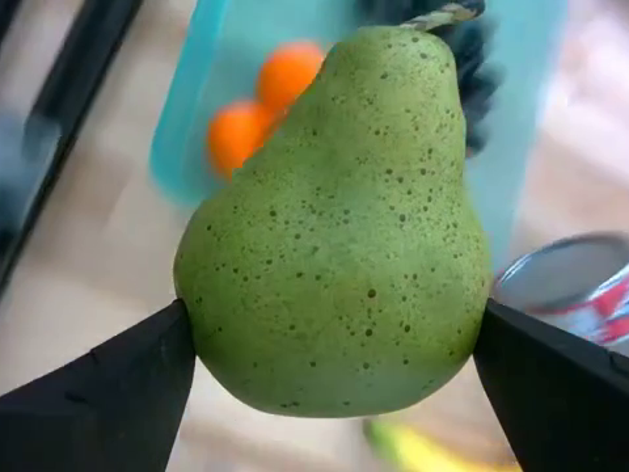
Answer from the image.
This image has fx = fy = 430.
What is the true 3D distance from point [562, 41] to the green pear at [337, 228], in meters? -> The actual distance between point [562, 41] and the green pear at [337, 228] is close to 0.321m.
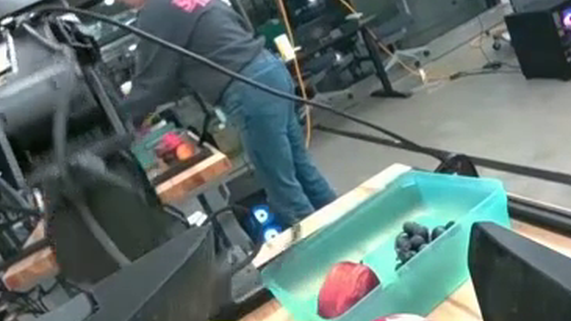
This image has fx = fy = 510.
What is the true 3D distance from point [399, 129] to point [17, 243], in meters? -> The actual distance between point [399, 129] and point [17, 243] is close to 2.816m.
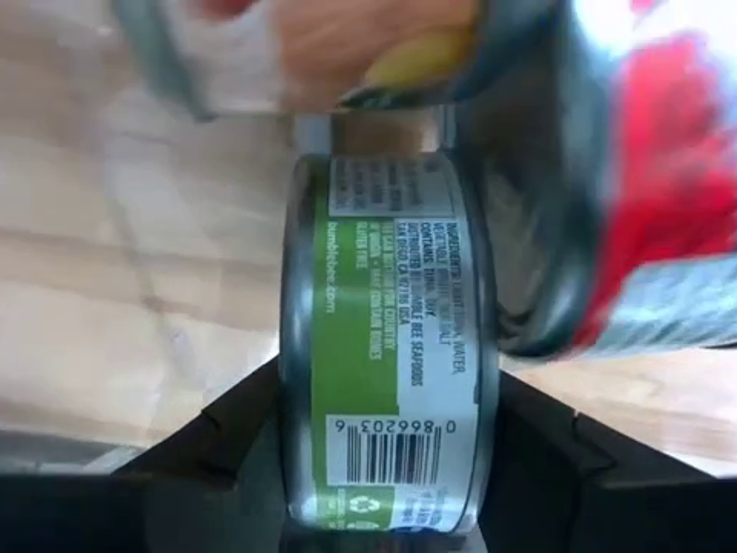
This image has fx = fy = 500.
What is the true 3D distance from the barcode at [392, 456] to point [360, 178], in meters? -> The actual distance between the barcode at [392, 456] and point [360, 178] is close to 0.045m.
